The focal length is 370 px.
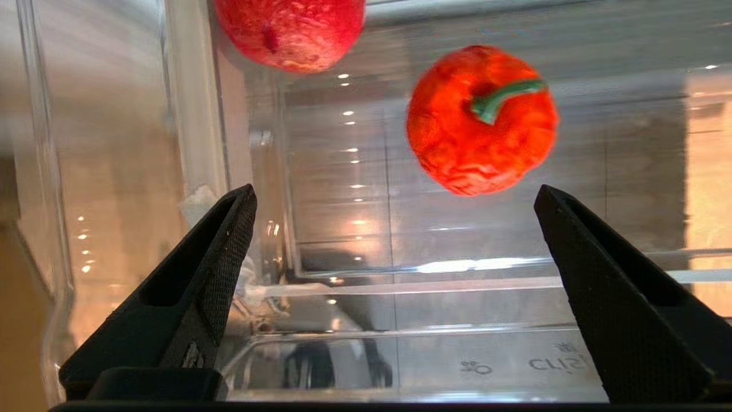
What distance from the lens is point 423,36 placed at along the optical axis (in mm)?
291

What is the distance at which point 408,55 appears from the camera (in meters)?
0.29

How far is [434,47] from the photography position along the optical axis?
0.953 feet

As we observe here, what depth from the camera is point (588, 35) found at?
0.28 meters

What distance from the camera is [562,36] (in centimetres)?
27.8
